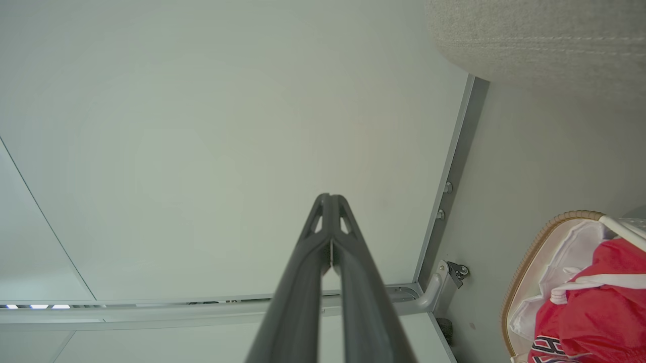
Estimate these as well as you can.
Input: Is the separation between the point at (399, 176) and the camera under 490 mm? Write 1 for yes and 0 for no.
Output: 0
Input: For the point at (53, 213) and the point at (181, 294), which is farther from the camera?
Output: the point at (181, 294)
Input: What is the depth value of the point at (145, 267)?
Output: 787 mm
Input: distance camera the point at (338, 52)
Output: 559 mm
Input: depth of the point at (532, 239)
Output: 516 mm
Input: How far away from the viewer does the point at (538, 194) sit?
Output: 500 mm
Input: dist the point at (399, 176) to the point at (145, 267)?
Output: 853 mm
